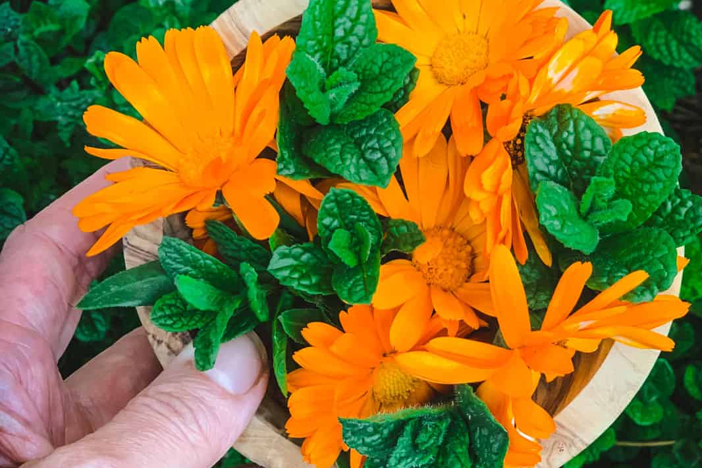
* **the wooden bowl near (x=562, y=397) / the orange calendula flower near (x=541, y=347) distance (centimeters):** 6
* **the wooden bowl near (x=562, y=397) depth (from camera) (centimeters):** 35
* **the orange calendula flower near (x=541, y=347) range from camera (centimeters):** 30
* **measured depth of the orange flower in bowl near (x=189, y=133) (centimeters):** 33
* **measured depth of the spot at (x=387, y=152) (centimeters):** 32
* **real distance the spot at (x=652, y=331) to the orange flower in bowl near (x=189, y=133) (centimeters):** 12
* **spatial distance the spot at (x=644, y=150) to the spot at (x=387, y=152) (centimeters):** 6
